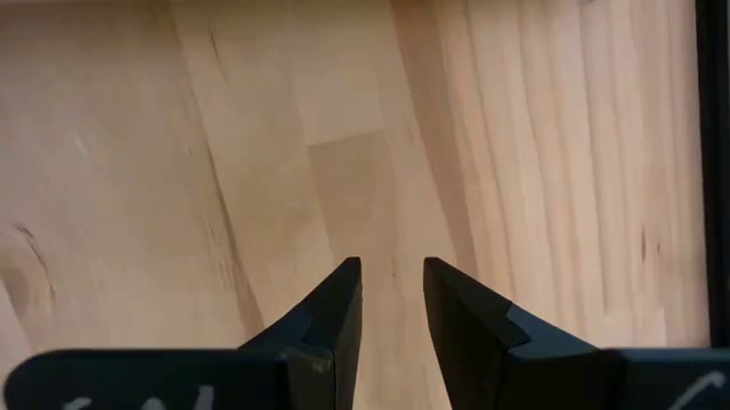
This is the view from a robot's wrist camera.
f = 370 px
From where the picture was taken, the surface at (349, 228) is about 204 mm away.
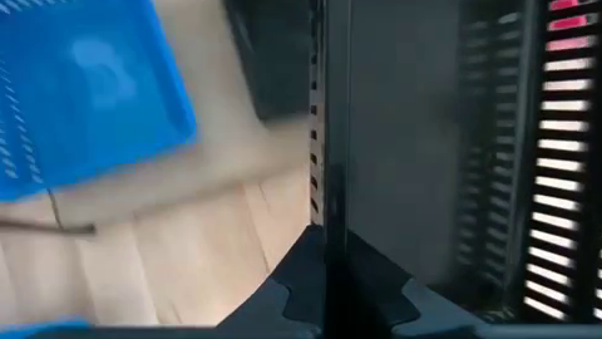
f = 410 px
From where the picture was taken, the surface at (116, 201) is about 276 mm away.
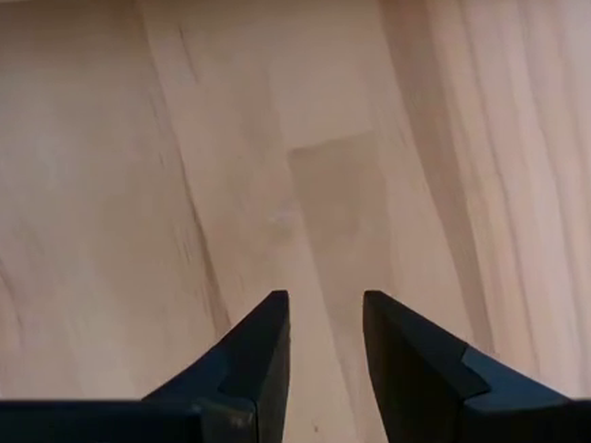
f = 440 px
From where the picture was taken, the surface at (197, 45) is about 187 mm away.
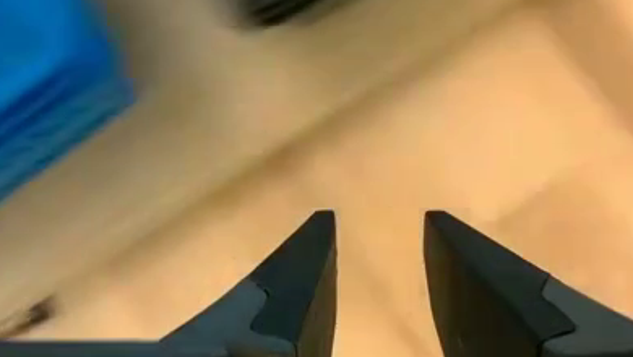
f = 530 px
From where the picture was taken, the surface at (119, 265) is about 217 mm away.
